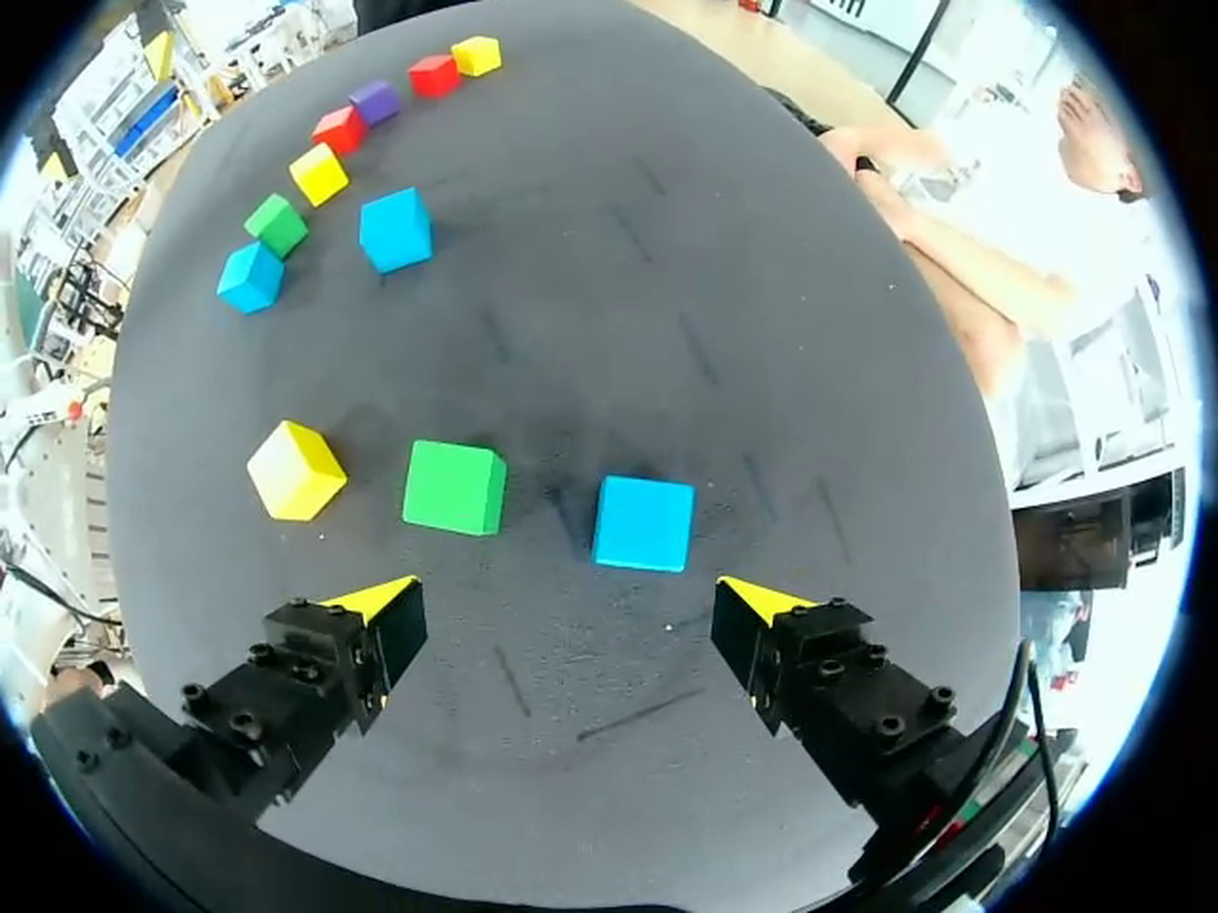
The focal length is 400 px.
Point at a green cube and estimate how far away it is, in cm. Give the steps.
Pixel: (453, 485)
Edge pixels: (449, 531), (461, 446)
Span in pixels = √((461 − 449)² + (531 − 446)²) = 86 px
Actual span ≈ 2.9 cm
Distance = focal length × actual span ÷ span in pixels = 400 × 2.9 ÷ 86 = 13.5 cm
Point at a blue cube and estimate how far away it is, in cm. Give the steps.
Pixel: (642, 522)
Edge pixels: (596, 519), (692, 530)
Span in pixels = √((692 − 596)² + (530 − 519)²) = 97 px
Actual span ≈ 3.3 cm
Distance = focal length × actual span ÷ span in pixels = 400 × 3.3 ÷ 97 = 13.6 cm
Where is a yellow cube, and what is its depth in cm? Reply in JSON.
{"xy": [294, 470], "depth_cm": 13.0}
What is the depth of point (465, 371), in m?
0.171
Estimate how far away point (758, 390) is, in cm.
17.2
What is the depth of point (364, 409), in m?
0.166
